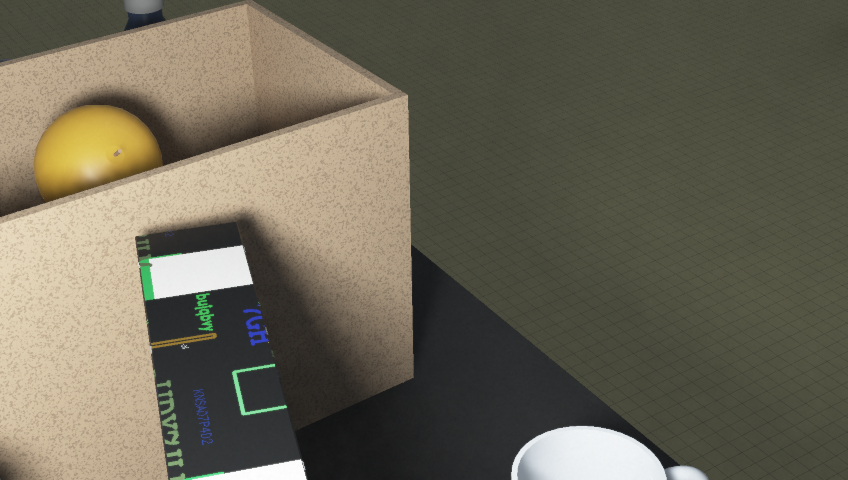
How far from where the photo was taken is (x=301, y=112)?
0.894m

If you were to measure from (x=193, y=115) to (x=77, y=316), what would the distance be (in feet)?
0.841

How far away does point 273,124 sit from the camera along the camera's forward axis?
93.9 cm

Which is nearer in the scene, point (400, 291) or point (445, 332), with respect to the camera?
point (400, 291)

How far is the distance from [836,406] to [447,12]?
171.0cm

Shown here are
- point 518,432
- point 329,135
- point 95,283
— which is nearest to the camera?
point 95,283

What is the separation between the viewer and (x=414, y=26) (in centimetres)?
323.1

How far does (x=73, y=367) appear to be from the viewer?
72.1cm

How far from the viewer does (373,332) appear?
852mm

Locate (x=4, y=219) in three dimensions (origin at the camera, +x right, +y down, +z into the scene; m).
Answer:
(-0.218, -0.011, 0.658)

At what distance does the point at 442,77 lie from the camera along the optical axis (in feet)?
9.737

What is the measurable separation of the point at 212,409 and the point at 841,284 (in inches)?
73.02

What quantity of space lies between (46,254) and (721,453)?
136.9 centimetres

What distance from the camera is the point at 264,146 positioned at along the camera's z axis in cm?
73.2

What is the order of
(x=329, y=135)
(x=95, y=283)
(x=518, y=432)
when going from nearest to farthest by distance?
(x=95, y=283)
(x=329, y=135)
(x=518, y=432)

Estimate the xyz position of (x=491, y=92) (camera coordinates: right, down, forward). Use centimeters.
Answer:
(15.4, -33.7, 289.6)

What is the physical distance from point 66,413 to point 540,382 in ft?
1.078

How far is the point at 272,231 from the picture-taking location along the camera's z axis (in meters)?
0.763

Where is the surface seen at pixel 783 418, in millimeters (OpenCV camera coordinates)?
(544, 270, 1916)

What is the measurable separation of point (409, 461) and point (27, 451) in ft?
0.784

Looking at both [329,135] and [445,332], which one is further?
[445,332]

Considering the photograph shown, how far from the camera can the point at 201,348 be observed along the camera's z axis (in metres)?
0.596
